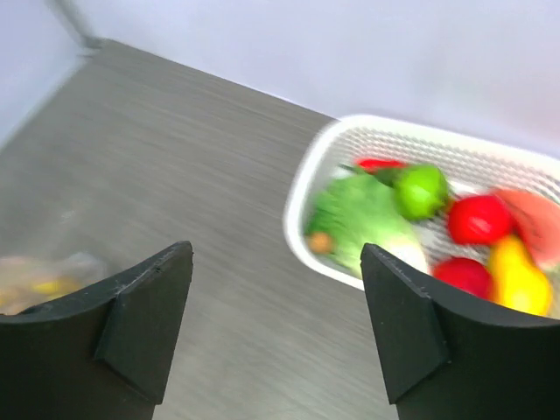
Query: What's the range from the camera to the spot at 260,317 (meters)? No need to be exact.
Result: I'd estimate 0.48 meters.
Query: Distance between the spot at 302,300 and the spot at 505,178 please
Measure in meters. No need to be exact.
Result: 0.33 meters or so.
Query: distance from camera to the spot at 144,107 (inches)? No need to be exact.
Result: Roughly 26 inches.
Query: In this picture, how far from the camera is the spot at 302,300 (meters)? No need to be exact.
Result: Approximately 0.48 meters.
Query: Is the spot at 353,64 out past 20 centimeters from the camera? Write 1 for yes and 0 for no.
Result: 1
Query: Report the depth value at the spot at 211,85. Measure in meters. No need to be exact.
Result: That's 0.66 meters.
